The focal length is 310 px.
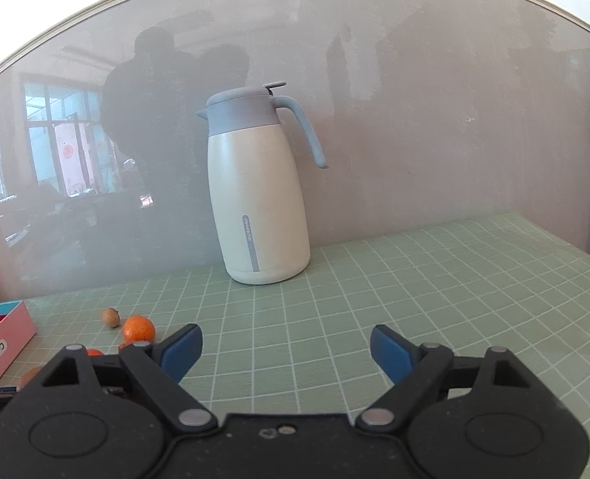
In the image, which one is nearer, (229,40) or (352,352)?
(352,352)

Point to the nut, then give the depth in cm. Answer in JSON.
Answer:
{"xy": [110, 317], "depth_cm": 34.9}

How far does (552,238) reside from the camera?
0.404 m

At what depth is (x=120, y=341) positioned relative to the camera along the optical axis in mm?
327

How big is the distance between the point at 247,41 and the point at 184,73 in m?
0.117

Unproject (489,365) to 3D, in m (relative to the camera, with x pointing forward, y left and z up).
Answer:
(0.071, -0.056, -0.035)

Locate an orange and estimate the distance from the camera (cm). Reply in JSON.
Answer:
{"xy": [139, 329], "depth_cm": 29.7}

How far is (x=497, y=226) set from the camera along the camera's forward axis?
48.4 centimetres

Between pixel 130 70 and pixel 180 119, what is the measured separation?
0.142m

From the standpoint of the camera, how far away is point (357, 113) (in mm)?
483

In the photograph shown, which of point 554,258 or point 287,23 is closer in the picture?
point 554,258

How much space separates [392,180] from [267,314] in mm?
328

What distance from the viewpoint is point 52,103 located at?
1.373 ft

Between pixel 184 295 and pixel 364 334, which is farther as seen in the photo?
pixel 184 295

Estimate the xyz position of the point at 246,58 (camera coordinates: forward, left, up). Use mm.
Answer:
(442, 77, 299)

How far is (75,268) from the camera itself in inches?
20.47

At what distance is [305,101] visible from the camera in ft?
1.547

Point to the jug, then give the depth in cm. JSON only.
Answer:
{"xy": [257, 189], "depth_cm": 38.2}

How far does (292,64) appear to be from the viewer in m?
0.452

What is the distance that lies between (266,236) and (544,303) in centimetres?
35.4
